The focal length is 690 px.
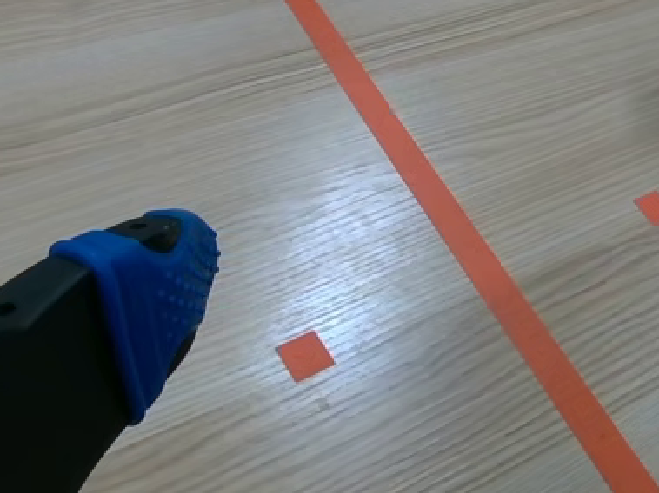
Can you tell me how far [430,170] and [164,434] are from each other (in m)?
0.193

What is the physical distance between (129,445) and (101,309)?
212 millimetres

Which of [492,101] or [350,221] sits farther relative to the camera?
[492,101]

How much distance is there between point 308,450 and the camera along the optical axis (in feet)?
0.952

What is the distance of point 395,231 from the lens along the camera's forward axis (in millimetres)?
354

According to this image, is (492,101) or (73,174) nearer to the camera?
(73,174)

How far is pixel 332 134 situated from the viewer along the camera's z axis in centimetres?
39.1

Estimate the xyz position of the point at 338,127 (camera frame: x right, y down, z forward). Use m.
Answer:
(0.005, -0.069, 0.393)

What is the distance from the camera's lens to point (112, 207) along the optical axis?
355mm

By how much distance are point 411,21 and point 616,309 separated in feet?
0.778

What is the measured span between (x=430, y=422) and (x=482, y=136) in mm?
179

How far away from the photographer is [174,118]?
0.391m

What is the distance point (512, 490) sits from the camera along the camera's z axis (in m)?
0.283

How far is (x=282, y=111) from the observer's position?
398mm

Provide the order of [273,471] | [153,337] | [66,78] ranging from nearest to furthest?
[153,337] → [273,471] → [66,78]

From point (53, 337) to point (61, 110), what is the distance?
1.102 feet

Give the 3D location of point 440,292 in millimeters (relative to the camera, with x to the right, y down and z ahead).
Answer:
(55, 23, 335)

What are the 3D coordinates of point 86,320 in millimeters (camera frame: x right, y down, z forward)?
(-31, 9, 92)

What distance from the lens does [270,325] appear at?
32.2 cm

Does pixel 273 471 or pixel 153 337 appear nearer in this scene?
pixel 153 337

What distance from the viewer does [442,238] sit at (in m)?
0.353

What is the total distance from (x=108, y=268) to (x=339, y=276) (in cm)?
24.8

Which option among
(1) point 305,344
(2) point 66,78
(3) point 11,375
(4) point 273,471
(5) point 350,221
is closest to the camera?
(3) point 11,375
